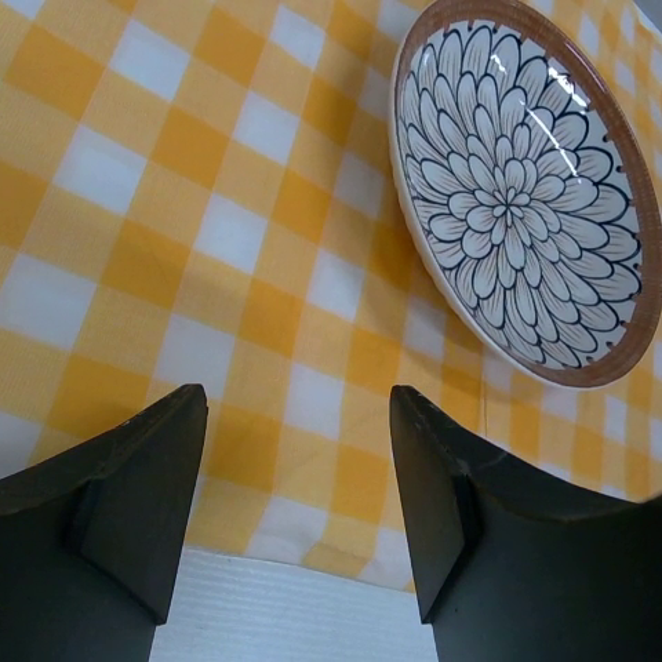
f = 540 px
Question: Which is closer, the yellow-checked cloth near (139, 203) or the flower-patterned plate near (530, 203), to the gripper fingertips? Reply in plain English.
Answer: Should be the yellow-checked cloth.

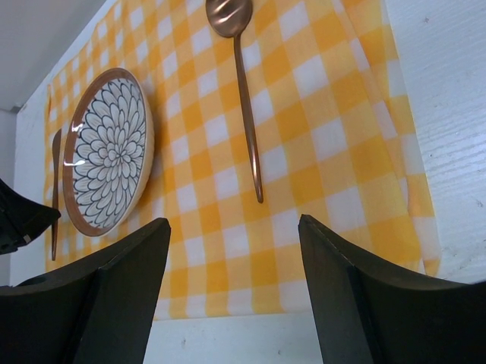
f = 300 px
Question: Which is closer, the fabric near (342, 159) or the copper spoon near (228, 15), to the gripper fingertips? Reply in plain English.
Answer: Should be the fabric.

